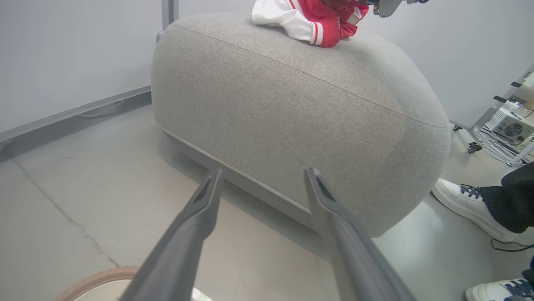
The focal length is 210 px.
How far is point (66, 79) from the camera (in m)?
0.459
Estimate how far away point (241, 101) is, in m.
0.324
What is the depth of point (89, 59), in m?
0.485
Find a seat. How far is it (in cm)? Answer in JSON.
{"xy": [292, 117], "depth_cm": 29.8}
